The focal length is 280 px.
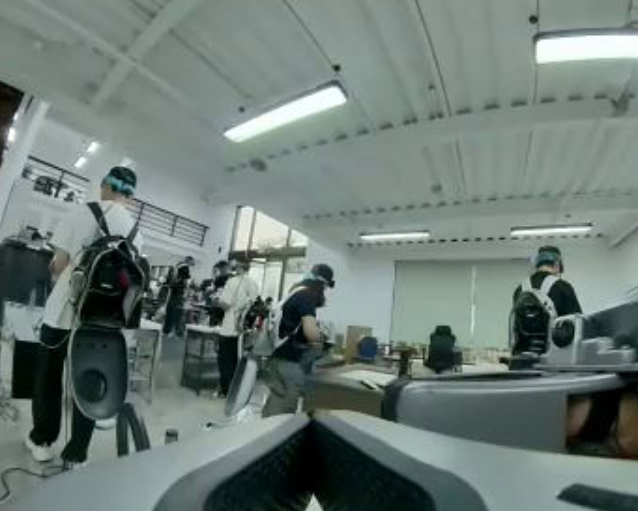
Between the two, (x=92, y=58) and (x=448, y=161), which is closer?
(x=92, y=58)

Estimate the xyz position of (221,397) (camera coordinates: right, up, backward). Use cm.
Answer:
(-110.4, -160.9, -289.4)

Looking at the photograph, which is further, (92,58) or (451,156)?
(451,156)

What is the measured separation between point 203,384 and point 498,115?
405.1cm

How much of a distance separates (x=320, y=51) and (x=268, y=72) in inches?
18.52

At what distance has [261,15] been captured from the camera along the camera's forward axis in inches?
59.93

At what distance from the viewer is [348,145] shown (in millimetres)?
2745

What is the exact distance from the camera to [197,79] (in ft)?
6.934

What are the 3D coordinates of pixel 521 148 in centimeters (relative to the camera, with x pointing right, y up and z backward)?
(204.0, 109.5, -242.5)

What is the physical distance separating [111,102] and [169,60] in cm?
96.1

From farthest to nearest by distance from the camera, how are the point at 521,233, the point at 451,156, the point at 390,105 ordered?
the point at 521,233 → the point at 451,156 → the point at 390,105

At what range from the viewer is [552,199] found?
10.346 ft

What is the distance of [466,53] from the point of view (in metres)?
1.591

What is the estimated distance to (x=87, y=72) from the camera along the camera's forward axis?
1.882 m

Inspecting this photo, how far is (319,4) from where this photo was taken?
1425mm

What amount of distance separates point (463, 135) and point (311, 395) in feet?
7.597

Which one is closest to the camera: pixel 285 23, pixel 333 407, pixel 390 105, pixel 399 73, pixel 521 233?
pixel 333 407

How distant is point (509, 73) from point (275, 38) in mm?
1707

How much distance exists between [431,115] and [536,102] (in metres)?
0.895

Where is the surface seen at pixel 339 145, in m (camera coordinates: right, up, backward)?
(0.211, 1.137, -2.801)

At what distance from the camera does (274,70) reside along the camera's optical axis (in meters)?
1.999

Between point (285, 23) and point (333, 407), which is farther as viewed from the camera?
point (285, 23)

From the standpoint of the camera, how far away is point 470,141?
8.255ft
